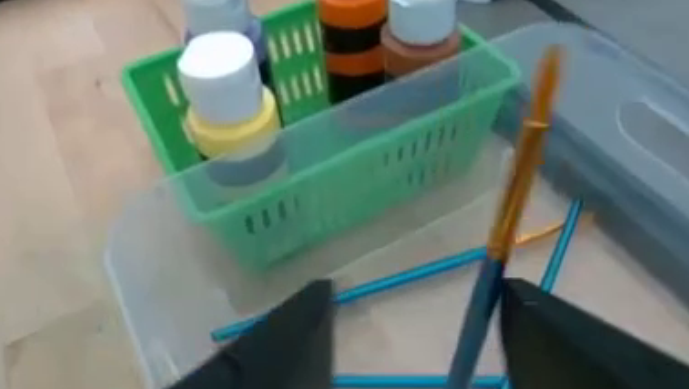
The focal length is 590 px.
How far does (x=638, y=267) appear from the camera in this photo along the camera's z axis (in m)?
0.242

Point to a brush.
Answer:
(503, 234)

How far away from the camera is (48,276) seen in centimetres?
26.9

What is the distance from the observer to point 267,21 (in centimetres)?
29.0

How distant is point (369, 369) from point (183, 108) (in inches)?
5.85

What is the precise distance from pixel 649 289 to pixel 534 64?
10.3 cm

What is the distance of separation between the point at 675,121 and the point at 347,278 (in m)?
0.140

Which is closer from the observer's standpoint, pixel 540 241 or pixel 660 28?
pixel 540 241

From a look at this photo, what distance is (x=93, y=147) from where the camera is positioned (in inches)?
12.78

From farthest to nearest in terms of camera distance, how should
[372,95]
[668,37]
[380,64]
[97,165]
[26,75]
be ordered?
[668,37], [26,75], [97,165], [380,64], [372,95]

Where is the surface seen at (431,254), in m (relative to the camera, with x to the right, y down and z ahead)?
(0.038, 0.026, 0.257)

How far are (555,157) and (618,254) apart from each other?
5.1 centimetres

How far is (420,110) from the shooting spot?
231 millimetres

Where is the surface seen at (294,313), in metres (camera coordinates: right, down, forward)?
(-0.007, 0.018, 0.088)

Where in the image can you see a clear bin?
[137,263]

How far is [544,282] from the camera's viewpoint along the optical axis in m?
0.241

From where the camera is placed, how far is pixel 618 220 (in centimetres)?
24.7

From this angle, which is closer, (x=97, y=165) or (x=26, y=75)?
(x=97, y=165)

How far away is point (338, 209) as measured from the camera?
9.69 inches
